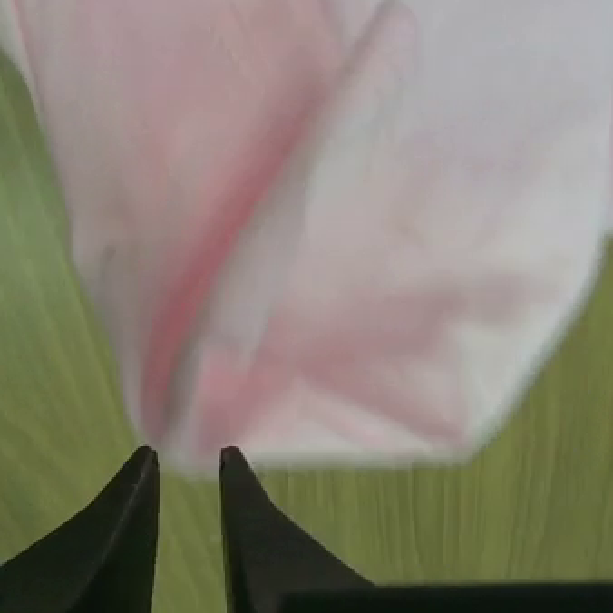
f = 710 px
Moving forward 63 millimetres along where it's aimed, does the hand stay short of the fabric at (352,153)? (yes/no) yes
Give me the side offset to the fabric at (352,153), measured from the fingertips. A rough figure will do. Say it as you would aloud. right forty-eight millimetres
